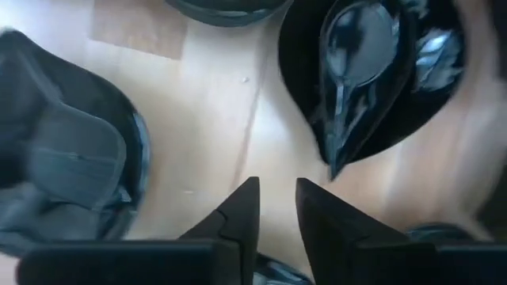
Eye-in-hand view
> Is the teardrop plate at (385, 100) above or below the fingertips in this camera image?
Above.
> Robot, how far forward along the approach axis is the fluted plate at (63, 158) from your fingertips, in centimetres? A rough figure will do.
2
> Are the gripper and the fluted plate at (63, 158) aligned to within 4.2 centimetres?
No.
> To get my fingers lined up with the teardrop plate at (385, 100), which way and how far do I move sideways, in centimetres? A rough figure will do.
5 to the right
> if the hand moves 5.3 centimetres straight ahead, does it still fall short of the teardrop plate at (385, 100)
No.
